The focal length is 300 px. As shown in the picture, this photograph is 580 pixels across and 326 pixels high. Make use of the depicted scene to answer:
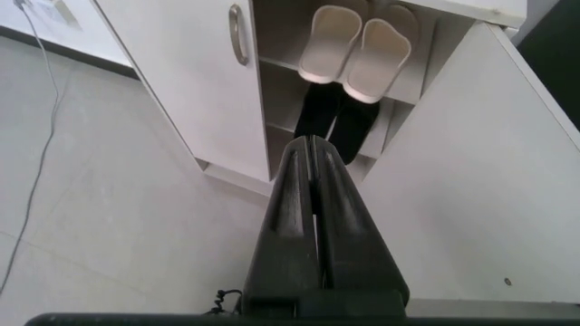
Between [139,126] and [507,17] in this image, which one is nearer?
[507,17]

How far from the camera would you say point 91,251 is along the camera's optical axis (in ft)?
3.22

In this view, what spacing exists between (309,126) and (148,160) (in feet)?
2.25

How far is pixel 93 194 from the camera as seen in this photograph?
104.7 cm

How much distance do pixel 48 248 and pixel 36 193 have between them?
21.6 cm

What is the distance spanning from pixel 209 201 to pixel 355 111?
22.87 inches

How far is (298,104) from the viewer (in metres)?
0.80

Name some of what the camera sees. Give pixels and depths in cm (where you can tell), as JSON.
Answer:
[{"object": "grey floor", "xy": [108, 199], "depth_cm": 103.6}, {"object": "open door", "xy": [471, 181]}, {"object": "black slippers", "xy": [340, 122], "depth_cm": 72.7}]

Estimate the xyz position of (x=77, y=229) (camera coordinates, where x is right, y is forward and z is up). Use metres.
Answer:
(-0.719, 1.007, -0.229)

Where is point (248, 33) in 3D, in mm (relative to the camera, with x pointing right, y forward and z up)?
(-59, 446, 197)

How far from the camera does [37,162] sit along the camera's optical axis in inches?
43.91

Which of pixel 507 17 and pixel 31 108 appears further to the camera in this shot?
pixel 31 108

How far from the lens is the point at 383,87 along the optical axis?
530mm

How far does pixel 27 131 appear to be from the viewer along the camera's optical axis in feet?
3.86

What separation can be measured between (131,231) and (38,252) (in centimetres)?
32.4

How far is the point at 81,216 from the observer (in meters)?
1.02

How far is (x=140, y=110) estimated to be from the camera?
116.1cm
